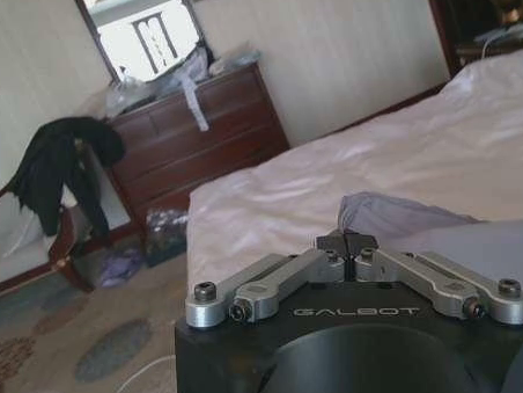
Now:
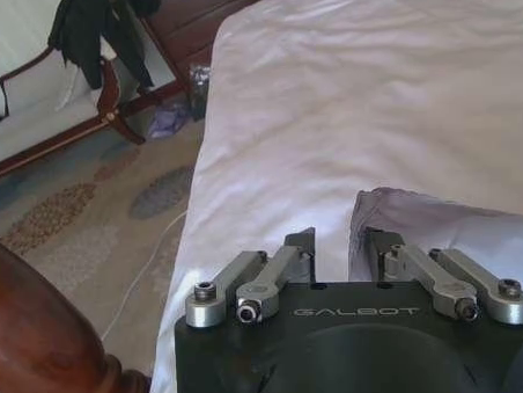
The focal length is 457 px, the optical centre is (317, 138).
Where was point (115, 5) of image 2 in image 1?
[82, 155]
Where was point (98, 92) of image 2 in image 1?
[53, 238]
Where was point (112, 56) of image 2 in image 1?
[73, 204]
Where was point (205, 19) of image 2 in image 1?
[166, 168]
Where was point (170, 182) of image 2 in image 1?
[122, 338]
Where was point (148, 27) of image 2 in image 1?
[111, 175]
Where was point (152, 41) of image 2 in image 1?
[113, 187]
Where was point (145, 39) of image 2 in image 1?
[103, 185]
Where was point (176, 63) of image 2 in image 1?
[134, 208]
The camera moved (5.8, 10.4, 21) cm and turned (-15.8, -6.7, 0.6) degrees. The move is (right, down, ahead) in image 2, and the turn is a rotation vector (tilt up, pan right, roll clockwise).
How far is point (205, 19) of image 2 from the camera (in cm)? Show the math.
Match in image 1: (166, 168)
Lens distortion: small
Without the rotation = (166, 168) rotated by (15.8, 6.7, -0.6) degrees = (221, 43)
Parallax in y = 43 - 19 = 24 px
Pixels from centre = 43 - 138 = -95 px
Depth = (focal length * move down - pixels from centre * move ahead) / parallax = (457 * 10.4 - (-95) * 21) / 24 = (4752.8 - (-1995)) / 24 = 6747.8 / 24 = 281.2 cm
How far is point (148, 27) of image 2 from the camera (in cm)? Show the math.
Match in image 1: (111, 175)
Lens distortion: small
Without the rotation = (111, 175) rotated by (15.8, 6.7, -0.6) degrees = (170, 51)
Parallax in y = 51 - 27 = 24 px
Pixels from centre = 51 - 138 = -87 px
Depth = (focal length * move down - pixels from centre * move ahead) / parallax = (457 * 10.4 - (-87) * 21) / 24 = (4752.8 - (-1827)) / 24 = 6579.8 / 24 = 274.2 cm
